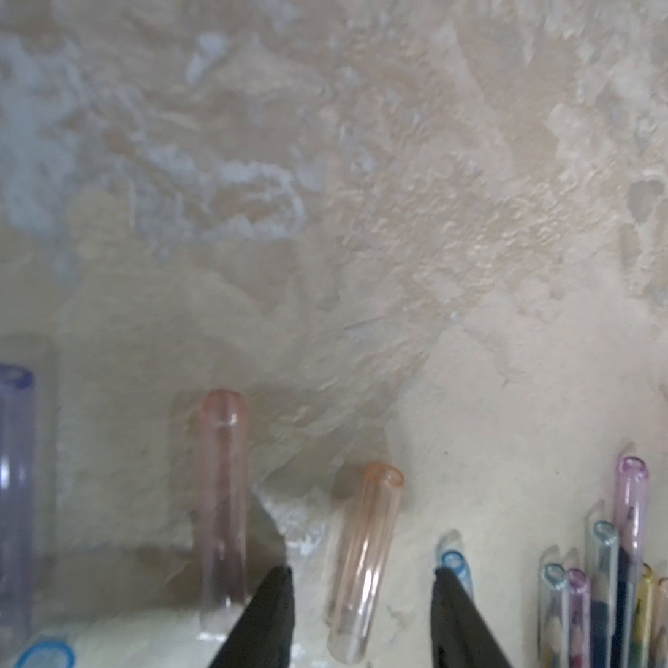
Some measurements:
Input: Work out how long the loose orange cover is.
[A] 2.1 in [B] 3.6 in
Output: A
